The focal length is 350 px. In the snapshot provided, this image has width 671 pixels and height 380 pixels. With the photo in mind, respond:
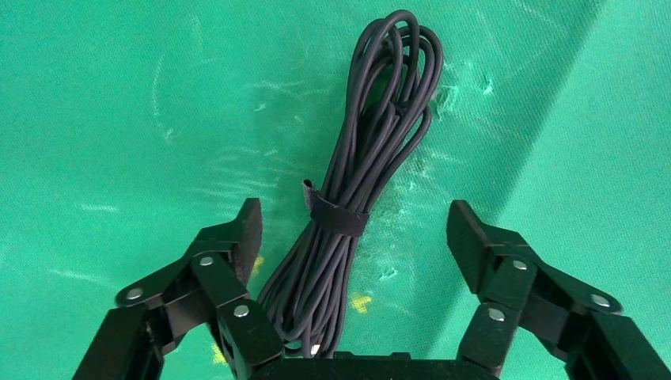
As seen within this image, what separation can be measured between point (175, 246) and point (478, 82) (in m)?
0.171

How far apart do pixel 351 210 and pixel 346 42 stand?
0.251 ft

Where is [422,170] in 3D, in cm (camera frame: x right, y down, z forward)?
(4.2, -1.2, 17.0)

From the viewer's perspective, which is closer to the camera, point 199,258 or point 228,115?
point 199,258

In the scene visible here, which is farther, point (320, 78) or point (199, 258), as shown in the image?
point (320, 78)

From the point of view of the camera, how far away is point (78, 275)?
0.184 m

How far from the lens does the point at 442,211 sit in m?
0.174

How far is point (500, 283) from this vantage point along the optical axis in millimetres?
101

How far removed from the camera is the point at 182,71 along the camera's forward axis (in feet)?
0.526

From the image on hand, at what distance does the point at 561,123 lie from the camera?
0.164 metres

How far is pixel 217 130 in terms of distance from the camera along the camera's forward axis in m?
0.166

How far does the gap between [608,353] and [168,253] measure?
18.3 centimetres

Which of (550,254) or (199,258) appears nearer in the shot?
(199,258)

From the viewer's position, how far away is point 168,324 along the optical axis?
101 millimetres

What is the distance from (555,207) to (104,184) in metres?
0.229

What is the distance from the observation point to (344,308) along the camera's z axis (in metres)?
0.172

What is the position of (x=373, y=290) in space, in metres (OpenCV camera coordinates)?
(0.020, 0.051, 0.184)

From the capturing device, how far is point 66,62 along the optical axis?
16.0 centimetres

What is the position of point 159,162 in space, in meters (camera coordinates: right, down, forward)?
(-0.088, -0.016, 0.170)

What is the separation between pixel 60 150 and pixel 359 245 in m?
0.157

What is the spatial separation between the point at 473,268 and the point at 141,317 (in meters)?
0.113
